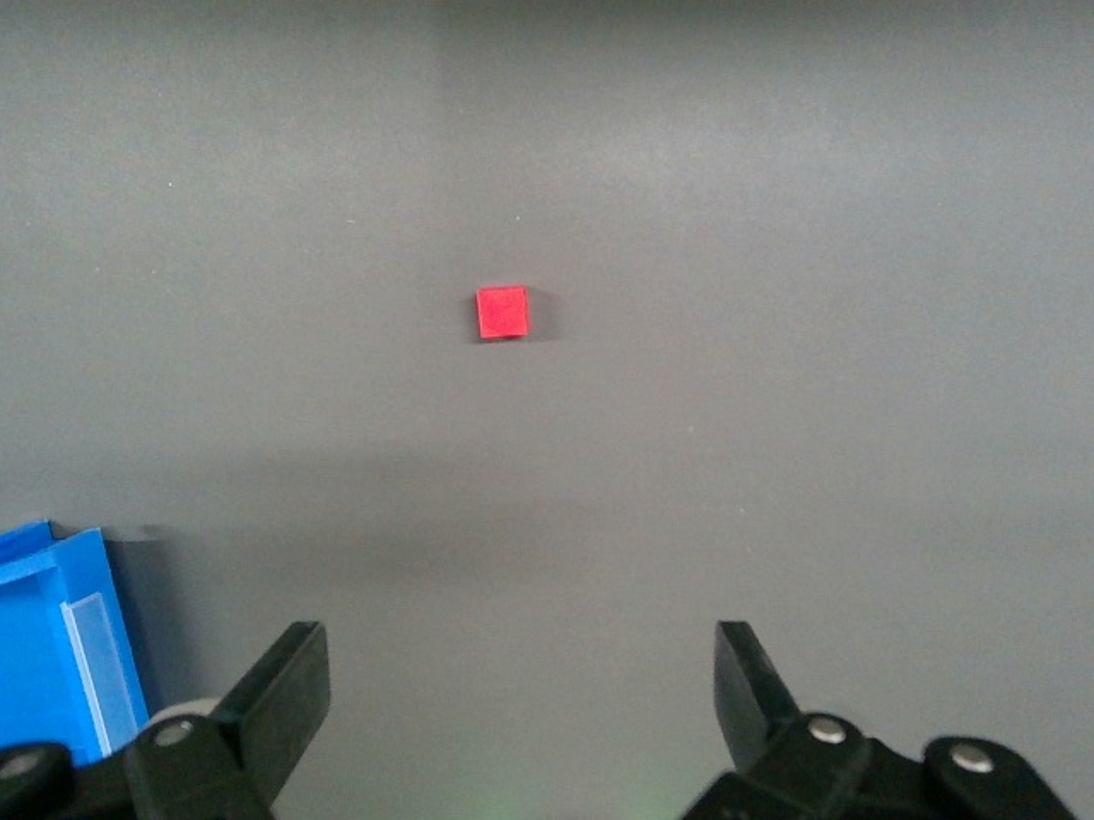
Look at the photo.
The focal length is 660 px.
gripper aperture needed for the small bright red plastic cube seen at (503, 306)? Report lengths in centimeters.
I'd say 3.8 cm.
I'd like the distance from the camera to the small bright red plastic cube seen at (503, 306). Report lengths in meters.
0.520 m, roughly.
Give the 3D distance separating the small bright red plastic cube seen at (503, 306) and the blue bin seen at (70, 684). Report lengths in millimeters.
They're about 473 mm apart.
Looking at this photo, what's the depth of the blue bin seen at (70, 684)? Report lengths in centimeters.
Roughly 54.0 cm.
